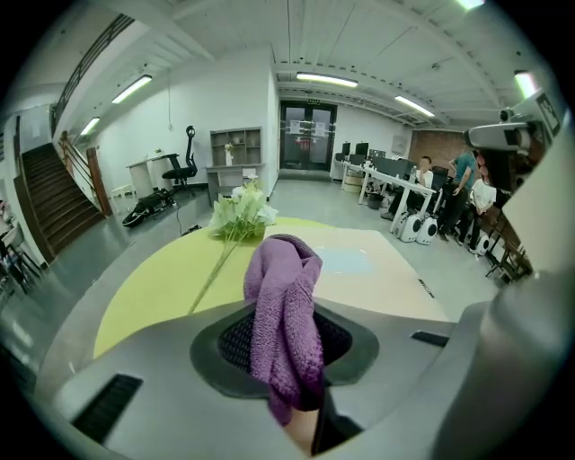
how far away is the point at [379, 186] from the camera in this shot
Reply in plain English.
The distance between the camera and the point at [379, 186] comes out to 2.63m.
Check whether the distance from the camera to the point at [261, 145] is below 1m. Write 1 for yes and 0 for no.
0
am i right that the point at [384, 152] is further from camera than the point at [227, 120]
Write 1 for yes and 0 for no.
1
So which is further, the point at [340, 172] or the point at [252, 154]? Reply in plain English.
Of the two, the point at [340, 172] and the point at [252, 154], the farther is the point at [340, 172].
